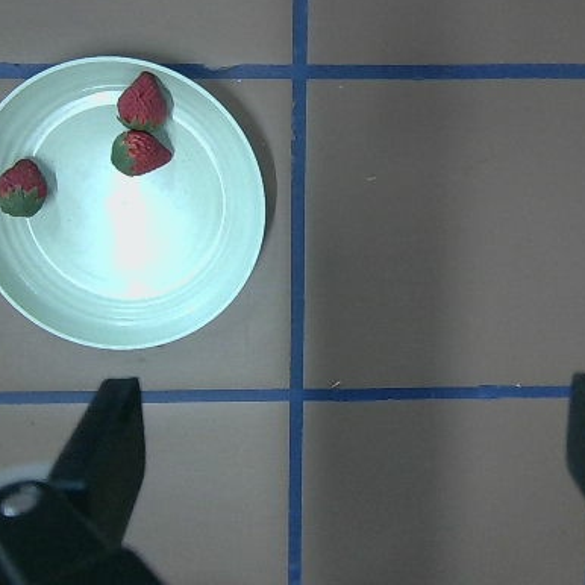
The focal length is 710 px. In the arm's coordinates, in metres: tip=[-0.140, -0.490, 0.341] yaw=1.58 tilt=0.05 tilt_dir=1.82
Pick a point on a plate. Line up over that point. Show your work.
Plate: pixel (172, 284)
Spot straight below the gripper: (309, 179)
Gap right in the image ≈ -0.098 m
Gap up in the image ≈ -0.072 m
Image right, in the arm's axes = (cos(yaw), sin(yaw)) = (cos(1.58), sin(1.58)) = (-0.009, 1.000)
Image up, in the arm's axes = (-sin(yaw), cos(yaw)) = (-1.000, -0.009)
Move = gap right * image right + gap up * image up = -0.098 * (-0.009, 1.000) + (-0.072) * (-1.000, -0.009) = (0.073, -0.097) m
Goal = tip + move = (-0.140, -0.490) + (0.073, -0.097) = (-0.067, -0.587) m
Distance to move = sqrt(0.073^2 + (-0.097)^2) = 0.121 m
Lined up before moving (within 0.02 m)? 0.121 >= 0.02, so no
